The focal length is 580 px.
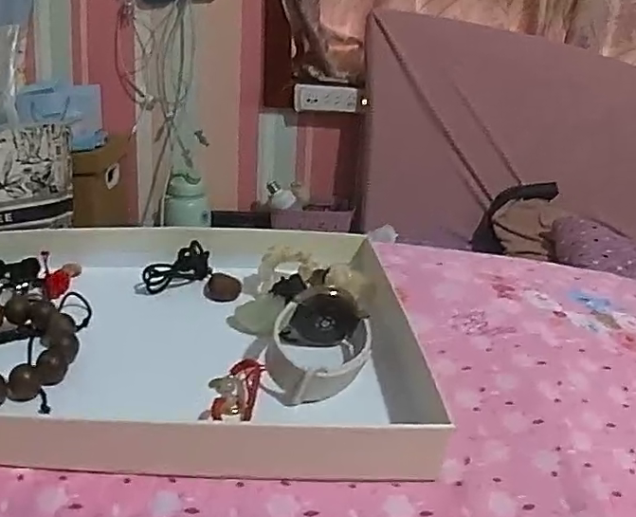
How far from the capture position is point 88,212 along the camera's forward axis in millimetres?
1102

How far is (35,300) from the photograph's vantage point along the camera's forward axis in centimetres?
34.8

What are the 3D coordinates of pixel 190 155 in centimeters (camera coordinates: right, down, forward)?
(-29.3, -25.3, 136.3)

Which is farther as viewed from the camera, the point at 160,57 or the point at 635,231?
the point at 635,231

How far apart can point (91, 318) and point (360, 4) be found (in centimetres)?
114.5

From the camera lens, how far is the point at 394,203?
1.314 metres

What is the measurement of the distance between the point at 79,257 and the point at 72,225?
706 mm

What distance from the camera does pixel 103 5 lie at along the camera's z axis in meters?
1.213

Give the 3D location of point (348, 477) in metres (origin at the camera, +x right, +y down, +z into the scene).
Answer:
(0.015, 0.100, 0.257)

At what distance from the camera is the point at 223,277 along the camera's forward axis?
425 millimetres

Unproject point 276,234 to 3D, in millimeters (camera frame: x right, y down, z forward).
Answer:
(-32, -19, 459)

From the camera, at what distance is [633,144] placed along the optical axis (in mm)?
1368

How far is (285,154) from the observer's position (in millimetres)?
1400

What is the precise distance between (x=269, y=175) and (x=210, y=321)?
3.476 ft

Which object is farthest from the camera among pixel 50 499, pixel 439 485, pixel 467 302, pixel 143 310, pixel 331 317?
pixel 467 302

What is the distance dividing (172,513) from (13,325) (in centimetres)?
19.0

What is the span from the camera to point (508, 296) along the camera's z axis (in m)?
0.446

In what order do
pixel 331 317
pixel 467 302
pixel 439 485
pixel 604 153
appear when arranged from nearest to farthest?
pixel 439 485 → pixel 331 317 → pixel 467 302 → pixel 604 153

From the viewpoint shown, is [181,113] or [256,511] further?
[181,113]

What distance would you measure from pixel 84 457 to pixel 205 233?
24.0cm

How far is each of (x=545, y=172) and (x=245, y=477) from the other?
1.284 metres

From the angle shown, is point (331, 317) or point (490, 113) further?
point (490, 113)

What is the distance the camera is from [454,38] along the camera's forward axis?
1.269 meters
